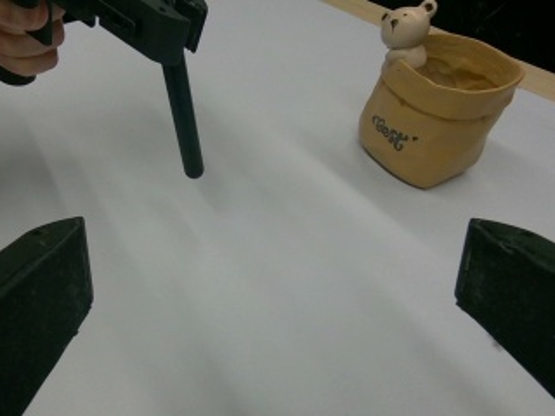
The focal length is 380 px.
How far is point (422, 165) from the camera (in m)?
0.246
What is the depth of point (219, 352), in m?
0.187
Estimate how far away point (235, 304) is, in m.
0.205
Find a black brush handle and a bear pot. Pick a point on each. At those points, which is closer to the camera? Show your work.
Black brush handle: at (184, 122), depth ≈ 19.7 cm
Bear pot: at (434, 111), depth ≈ 22.0 cm
Depths: 19.7 < 22.0
Closer to the camera: black brush handle
